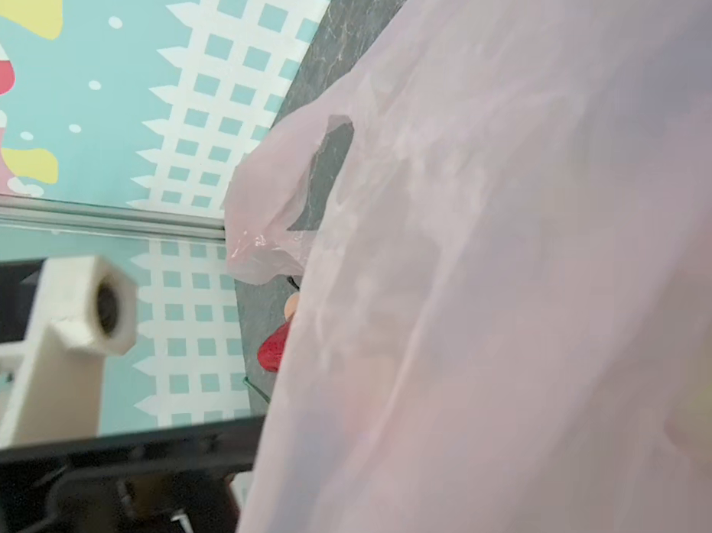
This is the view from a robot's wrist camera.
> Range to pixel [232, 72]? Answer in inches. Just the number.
27.7
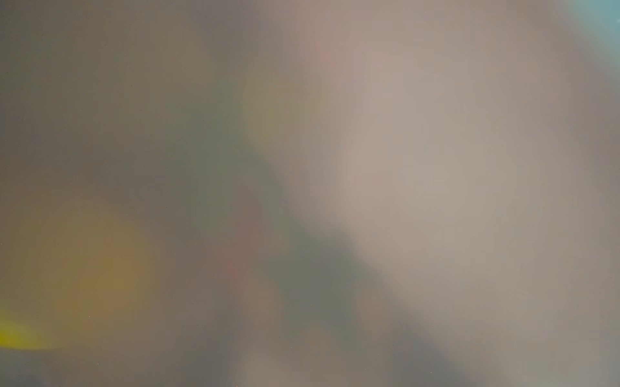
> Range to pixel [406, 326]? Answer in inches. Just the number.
1.7
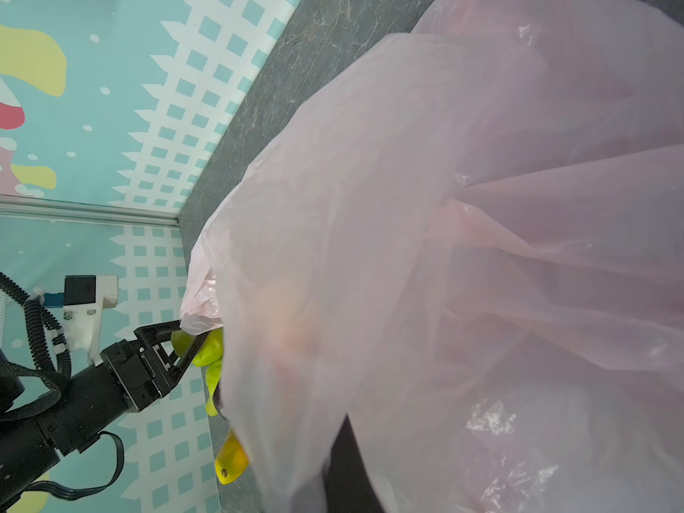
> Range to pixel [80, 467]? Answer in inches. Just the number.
20.7
